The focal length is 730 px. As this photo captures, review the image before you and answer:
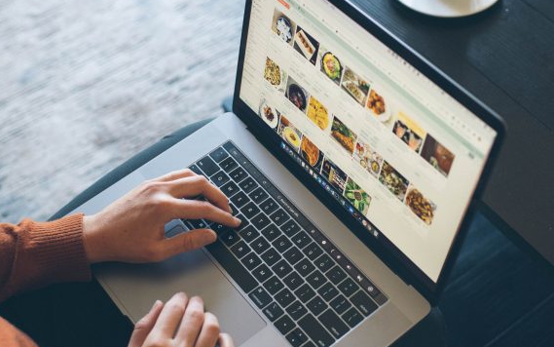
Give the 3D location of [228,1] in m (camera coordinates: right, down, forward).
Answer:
(-0.15, -0.52, 2.18)

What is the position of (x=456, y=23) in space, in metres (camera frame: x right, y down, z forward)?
(0.28, -0.23, 1.14)

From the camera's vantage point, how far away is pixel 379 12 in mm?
1159

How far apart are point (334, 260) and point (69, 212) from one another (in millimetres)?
415

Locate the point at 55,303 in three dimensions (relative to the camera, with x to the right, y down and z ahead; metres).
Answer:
(-0.32, 0.19, 1.04)

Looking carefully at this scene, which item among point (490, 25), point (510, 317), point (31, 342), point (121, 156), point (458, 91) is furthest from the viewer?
point (121, 156)

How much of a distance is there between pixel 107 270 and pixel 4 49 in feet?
4.35

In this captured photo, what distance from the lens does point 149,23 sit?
214 centimetres

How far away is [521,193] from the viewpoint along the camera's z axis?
3.18 ft

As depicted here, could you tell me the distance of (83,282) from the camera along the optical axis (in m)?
1.04

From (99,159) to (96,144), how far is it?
0.05 m

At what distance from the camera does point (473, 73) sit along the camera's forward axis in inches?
42.4

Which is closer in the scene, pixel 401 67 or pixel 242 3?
pixel 401 67

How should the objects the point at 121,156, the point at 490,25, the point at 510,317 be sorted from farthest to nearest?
the point at 121,156
the point at 510,317
the point at 490,25

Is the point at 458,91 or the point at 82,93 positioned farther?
the point at 82,93

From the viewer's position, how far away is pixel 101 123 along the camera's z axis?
196 cm

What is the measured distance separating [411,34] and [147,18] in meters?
1.21

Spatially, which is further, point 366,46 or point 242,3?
point 242,3

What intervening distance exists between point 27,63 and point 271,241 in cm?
134

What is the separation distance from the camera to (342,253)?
0.99 meters

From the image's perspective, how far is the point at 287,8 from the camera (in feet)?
3.08

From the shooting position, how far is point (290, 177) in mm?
1072

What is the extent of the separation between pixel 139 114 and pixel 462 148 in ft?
4.37
